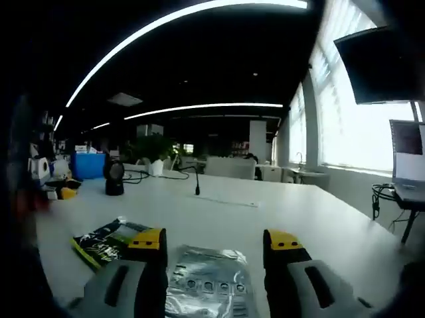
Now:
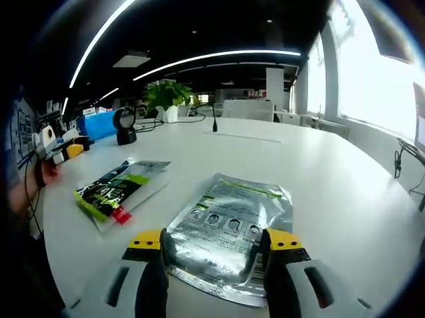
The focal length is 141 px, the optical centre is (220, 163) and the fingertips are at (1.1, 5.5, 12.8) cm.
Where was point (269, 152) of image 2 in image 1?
[248, 218]
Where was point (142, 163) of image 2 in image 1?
[132, 227]
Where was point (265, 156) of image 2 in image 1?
[242, 223]
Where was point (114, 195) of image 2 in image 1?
[112, 254]
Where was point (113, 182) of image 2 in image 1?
[108, 240]
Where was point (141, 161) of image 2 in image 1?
[131, 224]
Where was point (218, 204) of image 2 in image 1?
[190, 272]
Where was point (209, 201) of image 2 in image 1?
[183, 269]
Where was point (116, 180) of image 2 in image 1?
[111, 239]
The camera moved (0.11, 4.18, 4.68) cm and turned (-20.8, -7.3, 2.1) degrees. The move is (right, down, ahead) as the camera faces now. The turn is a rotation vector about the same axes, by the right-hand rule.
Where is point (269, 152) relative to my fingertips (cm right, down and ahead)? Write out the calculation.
In image 1: (248, 218)
Lens distortion: too large to triangulate
Estimated depth: about 33.8 cm
Right of the camera: about 12.1 cm
Down from the camera: about -2.9 cm
Offset = (right, down, depth) - fingertips = (12.1, -2.9, 33.8) - (1.1, 5.5, 12.8) = (11.0, -8.4, 21.0) cm
Between the fingers? no
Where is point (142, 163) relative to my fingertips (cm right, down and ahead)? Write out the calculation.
In image 1: (132, 227)
Lens distortion: too large to triangulate
Estimated depth: about 23.5 cm
Right of the camera: about -14.6 cm
Down from the camera: about 0.1 cm
Offset = (right, down, depth) - fingertips = (-14.6, 0.1, 23.5) - (1.1, 5.5, 12.8) = (-15.7, -5.4, 10.7) cm
Between the fingers? no
